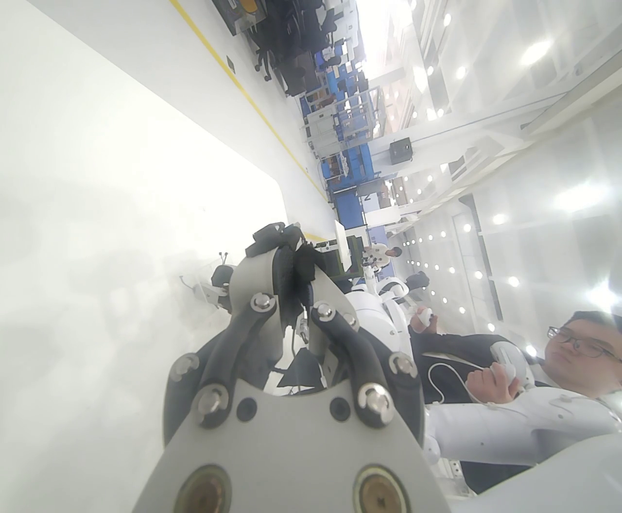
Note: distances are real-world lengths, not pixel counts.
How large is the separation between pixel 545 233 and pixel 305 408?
6.55m

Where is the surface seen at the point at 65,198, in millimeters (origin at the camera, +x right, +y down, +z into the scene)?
(-236, -57, 219)

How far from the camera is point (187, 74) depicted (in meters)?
1.53

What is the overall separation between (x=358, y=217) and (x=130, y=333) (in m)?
6.08

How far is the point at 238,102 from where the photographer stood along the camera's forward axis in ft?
7.26

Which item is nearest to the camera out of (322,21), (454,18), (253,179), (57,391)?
(57,391)

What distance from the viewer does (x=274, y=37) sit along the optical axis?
2938 millimetres

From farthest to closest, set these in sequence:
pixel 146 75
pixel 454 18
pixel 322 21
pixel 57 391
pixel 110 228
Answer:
pixel 454 18, pixel 322 21, pixel 146 75, pixel 110 228, pixel 57 391

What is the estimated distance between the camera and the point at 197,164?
1.395 feet

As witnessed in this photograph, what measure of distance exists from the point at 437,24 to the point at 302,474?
24.661 feet

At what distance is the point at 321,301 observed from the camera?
3.82 inches

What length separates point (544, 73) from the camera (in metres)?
3.85

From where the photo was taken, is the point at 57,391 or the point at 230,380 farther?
the point at 57,391

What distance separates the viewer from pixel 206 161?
1.492 feet

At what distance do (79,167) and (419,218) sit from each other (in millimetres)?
7538

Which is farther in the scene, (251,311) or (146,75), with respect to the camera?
(146,75)

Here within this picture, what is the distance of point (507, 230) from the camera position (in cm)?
496.7

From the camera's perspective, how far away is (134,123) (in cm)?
31.7

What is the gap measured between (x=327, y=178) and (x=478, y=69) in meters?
3.75

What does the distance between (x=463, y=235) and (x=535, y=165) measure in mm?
1943

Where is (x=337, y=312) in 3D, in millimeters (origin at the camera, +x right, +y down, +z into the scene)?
(17, 25, 93)

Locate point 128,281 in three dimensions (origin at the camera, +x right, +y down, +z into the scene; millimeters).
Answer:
(-202, 31, 256)

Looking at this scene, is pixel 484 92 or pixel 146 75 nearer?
pixel 146 75
